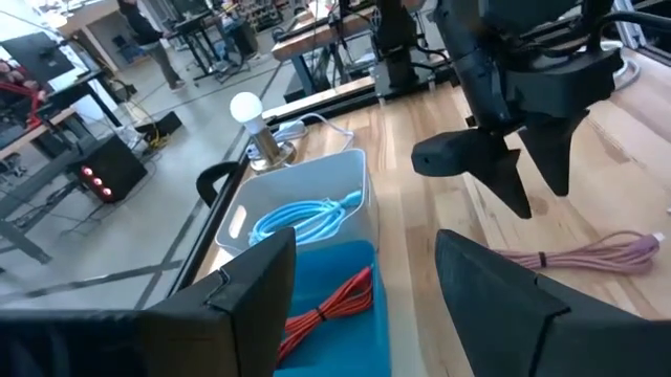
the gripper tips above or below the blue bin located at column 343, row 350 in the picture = Above
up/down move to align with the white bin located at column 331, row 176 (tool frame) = Down by 0.097 m
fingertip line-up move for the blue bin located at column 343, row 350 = Left by 0.005 m and down by 0.215 m
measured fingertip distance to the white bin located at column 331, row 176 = 0.402 m
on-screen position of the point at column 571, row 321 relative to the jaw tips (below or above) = Below
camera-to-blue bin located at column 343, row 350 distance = 0.345 m
